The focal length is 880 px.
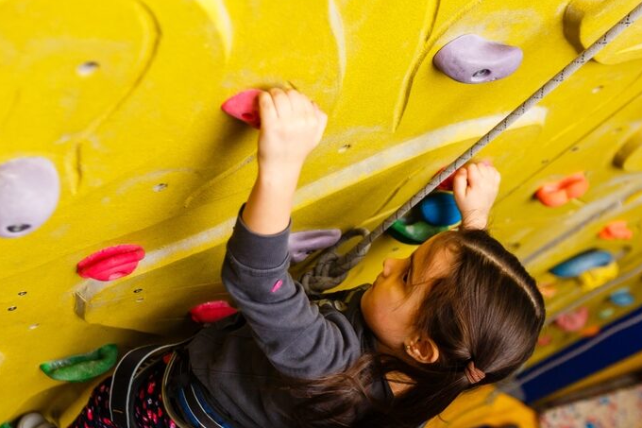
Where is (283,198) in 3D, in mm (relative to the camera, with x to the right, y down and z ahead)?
(-30, -12, 701)

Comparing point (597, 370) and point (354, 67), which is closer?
point (354, 67)

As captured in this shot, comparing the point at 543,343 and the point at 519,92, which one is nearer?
the point at 519,92

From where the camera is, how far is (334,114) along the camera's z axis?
2.44 ft

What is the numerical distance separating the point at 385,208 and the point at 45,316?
1.29 ft

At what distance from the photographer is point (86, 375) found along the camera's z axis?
3.35 ft

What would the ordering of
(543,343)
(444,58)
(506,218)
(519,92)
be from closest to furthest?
(444,58), (519,92), (506,218), (543,343)

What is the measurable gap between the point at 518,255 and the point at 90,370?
767mm

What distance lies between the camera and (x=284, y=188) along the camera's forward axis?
2.27ft

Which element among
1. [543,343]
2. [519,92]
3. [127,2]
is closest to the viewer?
[127,2]

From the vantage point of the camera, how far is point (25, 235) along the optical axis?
68 centimetres

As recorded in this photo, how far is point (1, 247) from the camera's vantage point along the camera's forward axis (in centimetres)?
68

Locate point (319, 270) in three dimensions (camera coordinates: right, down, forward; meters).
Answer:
(0.00, 0.07, 1.01)

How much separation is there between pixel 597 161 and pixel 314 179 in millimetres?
520

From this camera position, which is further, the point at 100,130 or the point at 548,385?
the point at 548,385

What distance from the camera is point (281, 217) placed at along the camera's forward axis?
0.72 m

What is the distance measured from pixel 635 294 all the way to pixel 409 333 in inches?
53.2

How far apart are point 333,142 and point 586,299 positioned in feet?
4.11

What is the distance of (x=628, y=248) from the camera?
169cm

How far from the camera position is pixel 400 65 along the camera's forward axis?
735 millimetres

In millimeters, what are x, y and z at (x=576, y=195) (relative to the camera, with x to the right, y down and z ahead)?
(356, -26, 1237)

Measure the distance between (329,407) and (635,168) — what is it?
636 millimetres

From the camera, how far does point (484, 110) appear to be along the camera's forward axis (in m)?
0.90
